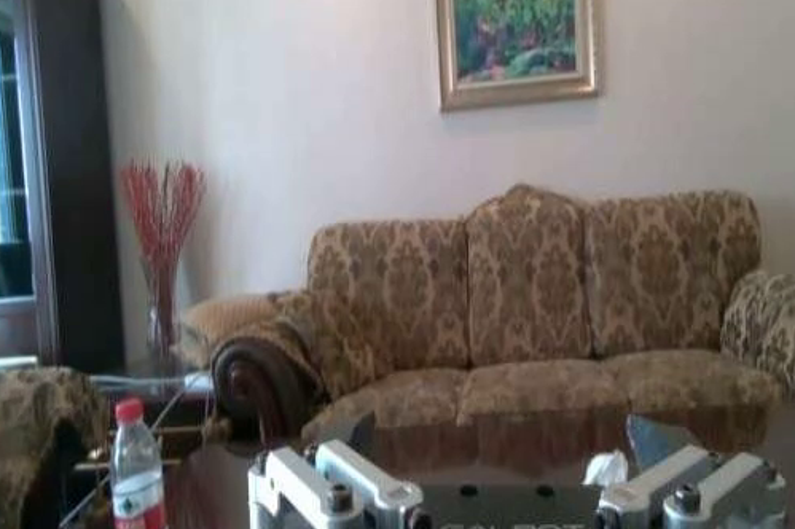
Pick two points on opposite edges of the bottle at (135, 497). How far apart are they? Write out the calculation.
Physical span: about 6.4 cm
Edge pixels: (113, 500), (162, 494)
Span in pixels = sqrt((162 - 113)^2 + (500 - 494)^2) = 49 px
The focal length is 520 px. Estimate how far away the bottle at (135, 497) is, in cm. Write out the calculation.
Depth = focal length * physical span / span in pixels = 520 * 6.4 / 49 = 67.9 cm
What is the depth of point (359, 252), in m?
2.38
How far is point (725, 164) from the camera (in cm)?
255.4
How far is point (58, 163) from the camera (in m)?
2.40
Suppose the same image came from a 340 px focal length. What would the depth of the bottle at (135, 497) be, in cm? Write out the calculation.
Depth = focal length * physical span / span in pixels = 340 * 6.4 / 49 = 44.4 cm
